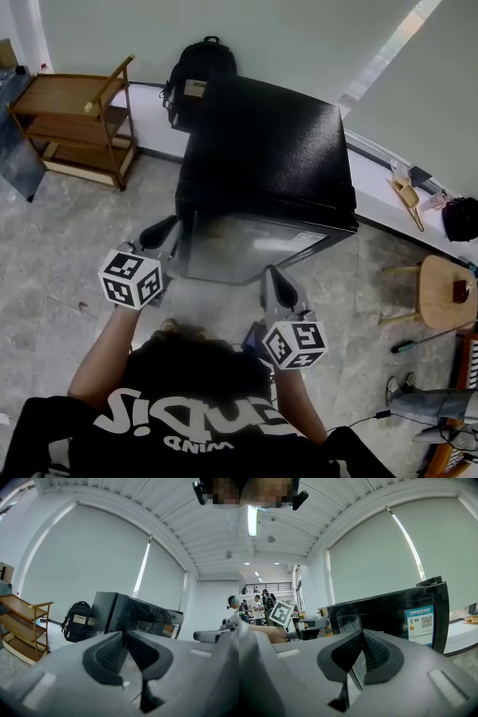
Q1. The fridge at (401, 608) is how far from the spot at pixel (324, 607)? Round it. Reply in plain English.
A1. The distance is about 2.0 m.

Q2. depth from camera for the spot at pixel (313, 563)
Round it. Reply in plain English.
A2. The spot at pixel (313, 563) sits about 2.1 m away.

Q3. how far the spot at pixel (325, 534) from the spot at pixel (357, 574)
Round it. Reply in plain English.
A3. About 1.5 m apart.

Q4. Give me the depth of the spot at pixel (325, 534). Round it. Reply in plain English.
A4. 1.4 m, roughly.

